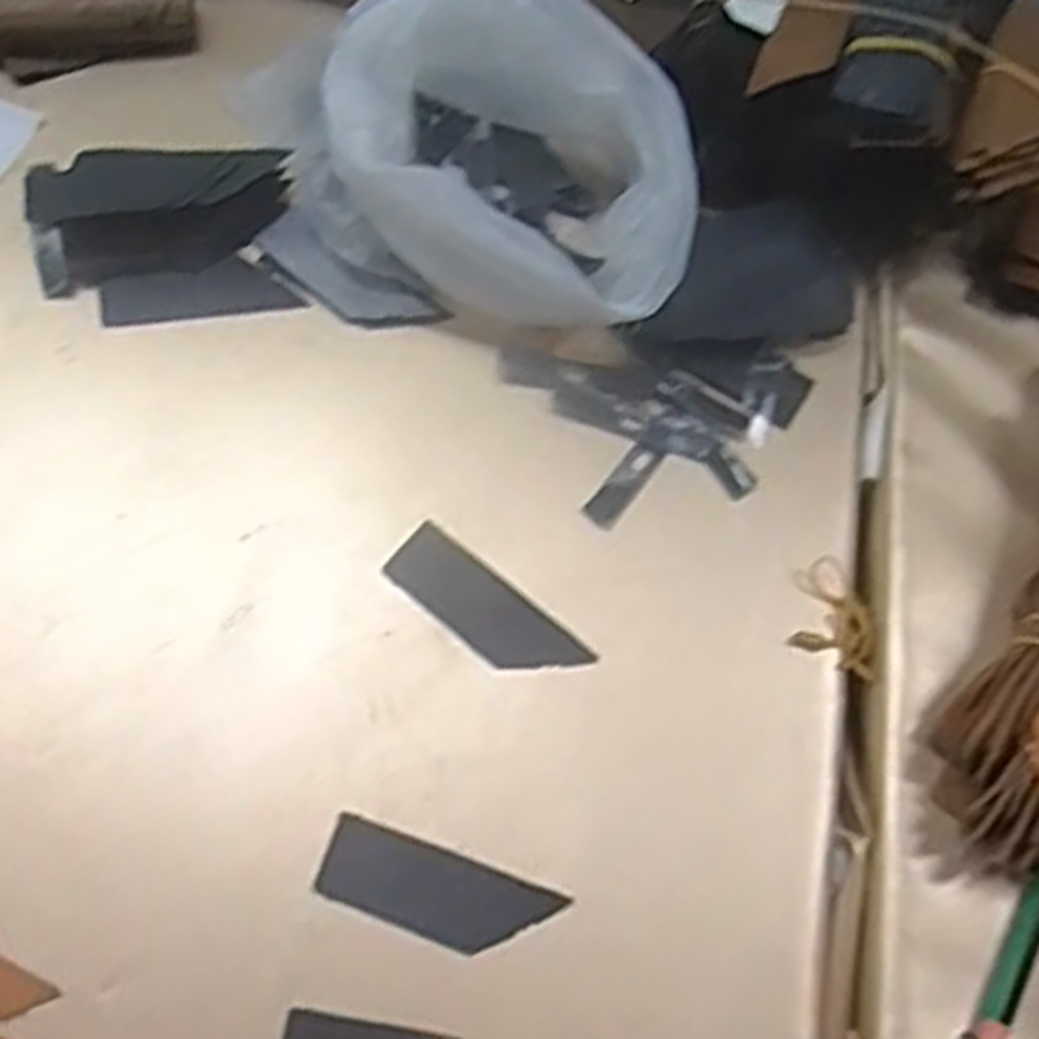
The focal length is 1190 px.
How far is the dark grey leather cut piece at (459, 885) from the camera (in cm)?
32.3
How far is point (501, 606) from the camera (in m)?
0.36
